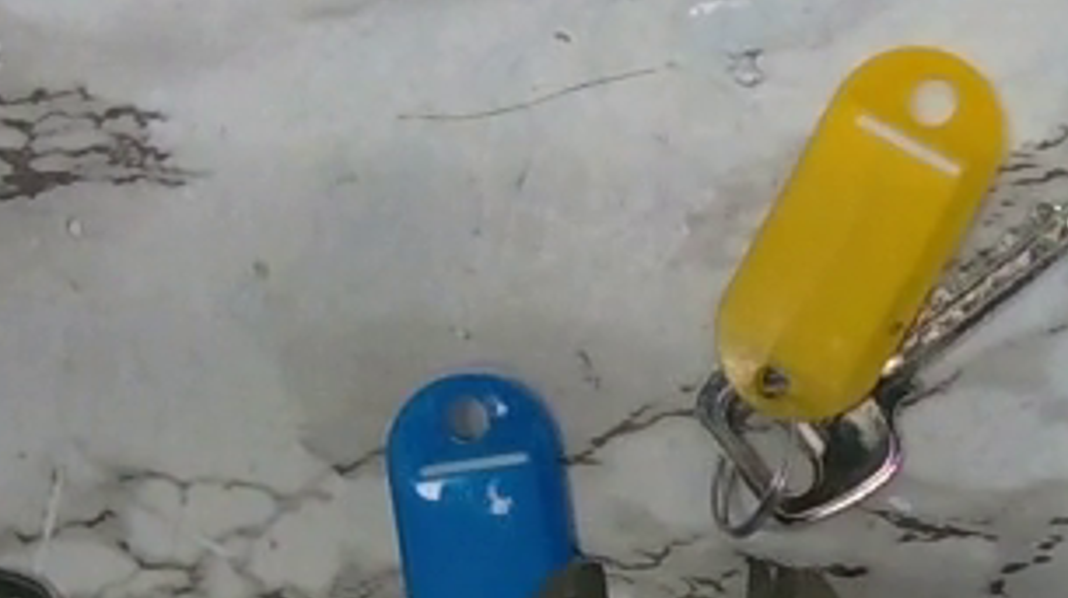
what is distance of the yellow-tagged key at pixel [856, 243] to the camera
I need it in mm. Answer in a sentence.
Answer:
From the lens, the yellow-tagged key at pixel [856, 243] is about 168 mm away.
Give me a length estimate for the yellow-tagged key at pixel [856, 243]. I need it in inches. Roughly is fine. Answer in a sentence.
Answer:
In the real world, the longest dimension of the yellow-tagged key at pixel [856, 243] is about 2 in.
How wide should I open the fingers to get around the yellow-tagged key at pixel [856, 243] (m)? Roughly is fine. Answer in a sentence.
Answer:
To fit around the yellow-tagged key at pixel [856, 243], the fingers should spread 0.02 m.
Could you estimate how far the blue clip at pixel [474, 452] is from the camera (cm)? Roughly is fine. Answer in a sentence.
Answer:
From where the picture was taken, the blue clip at pixel [474, 452] is about 18 cm away.
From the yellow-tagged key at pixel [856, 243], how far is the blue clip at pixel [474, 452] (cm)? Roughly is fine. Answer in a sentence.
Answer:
A straight line from the yellow-tagged key at pixel [856, 243] to the blue clip at pixel [474, 452] would be 6 cm long.
